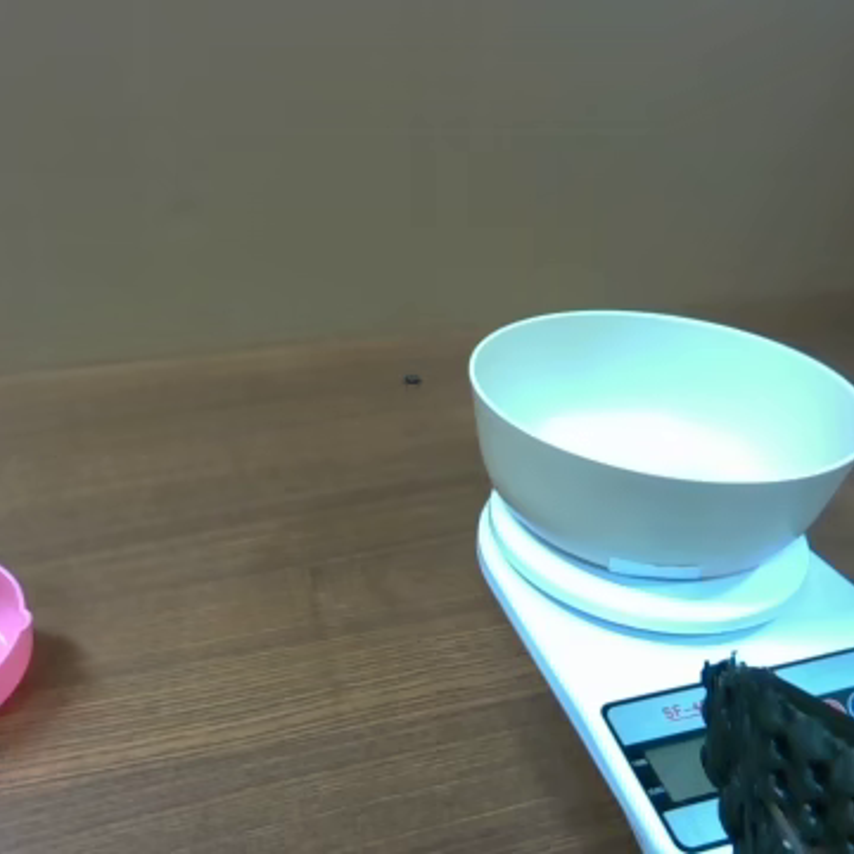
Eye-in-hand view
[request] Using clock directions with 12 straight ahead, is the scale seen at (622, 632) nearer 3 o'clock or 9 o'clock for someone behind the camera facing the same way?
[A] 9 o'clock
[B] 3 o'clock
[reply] B
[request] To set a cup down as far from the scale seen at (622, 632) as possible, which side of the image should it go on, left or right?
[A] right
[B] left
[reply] B
